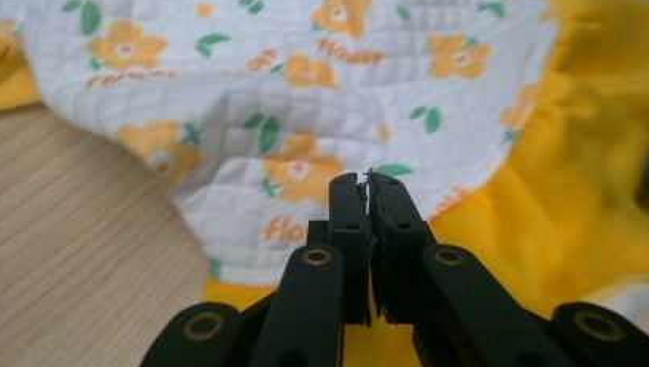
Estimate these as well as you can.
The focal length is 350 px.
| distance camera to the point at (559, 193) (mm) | 128 |
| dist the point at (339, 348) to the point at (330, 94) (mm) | 104 |
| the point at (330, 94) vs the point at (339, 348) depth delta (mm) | 85 |
